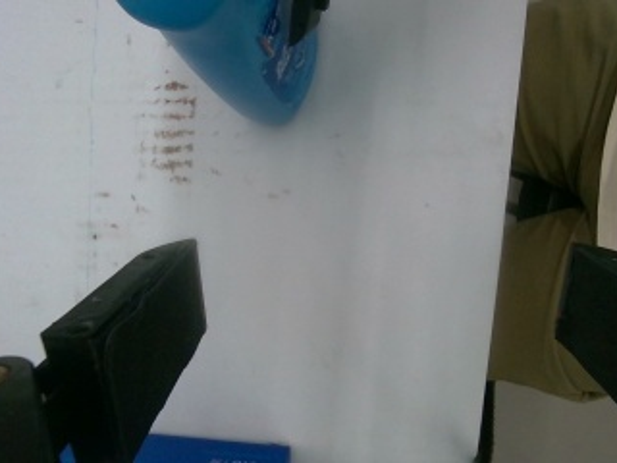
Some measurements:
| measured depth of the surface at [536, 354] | 37.5 centimeters |
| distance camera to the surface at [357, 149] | 29.0 centimeters |
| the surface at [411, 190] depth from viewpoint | 28.7 centimeters |
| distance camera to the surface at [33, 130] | 32.0 centimeters |
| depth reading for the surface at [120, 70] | 30.9 centimeters |
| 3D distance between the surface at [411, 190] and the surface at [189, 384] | 21.6 centimeters |
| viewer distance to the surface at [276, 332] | 30.6 centimeters |
